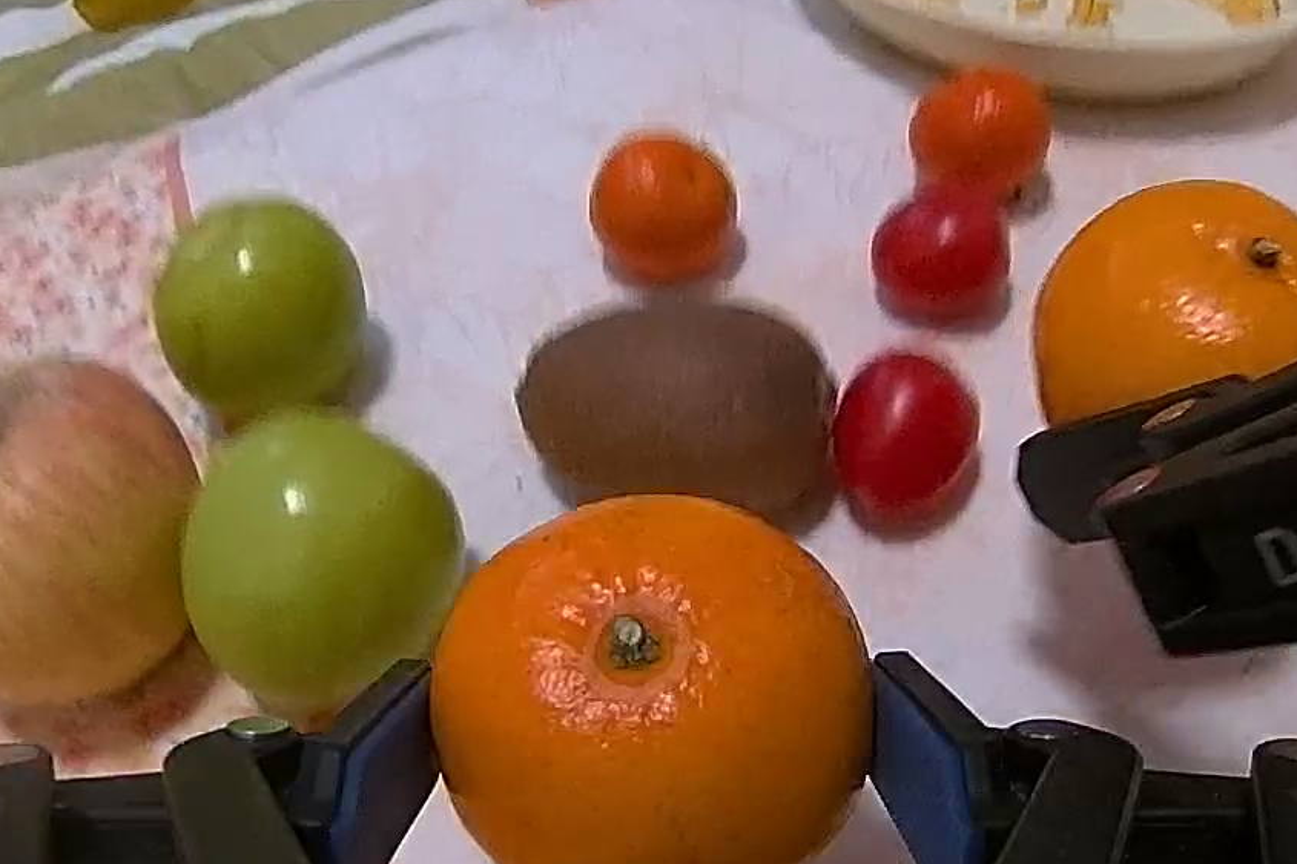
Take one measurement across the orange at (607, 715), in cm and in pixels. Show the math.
Actual size ~ 5.2 cm
Opposite edges: (436, 743), (865, 675)
Size in pixels = sqrt((865 - 436)**2 + (743 - 675)**2) = 434 px
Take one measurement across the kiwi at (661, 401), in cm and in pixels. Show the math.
Actual size ~ 6.4 cm
Opposite edges: (519, 387), (829, 418)
Size in pixels = sqrt((829 - 519)**2 + (418 - 387)**2) = 312 px
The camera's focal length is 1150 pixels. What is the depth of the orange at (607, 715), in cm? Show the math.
Distance = focal length * actual size / size in pixels = 1150 * 5.2 / 434 = 13.8 cm
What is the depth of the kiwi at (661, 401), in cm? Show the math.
Distance = focal length * actual size / size in pixels = 1150 * 6.4 / 312 = 23.6 cm
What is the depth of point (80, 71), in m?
0.78
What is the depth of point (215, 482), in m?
0.20
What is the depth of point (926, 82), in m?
0.34
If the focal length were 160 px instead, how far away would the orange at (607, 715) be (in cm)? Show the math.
Distance = focal length * actual size / size in pixels = 160 * 5.2 / 434 = 1.9 cm
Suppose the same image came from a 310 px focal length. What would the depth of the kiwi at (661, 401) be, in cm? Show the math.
Distance = focal length * actual size / size in pixels = 310 * 6.4 / 312 = 6.4 cm
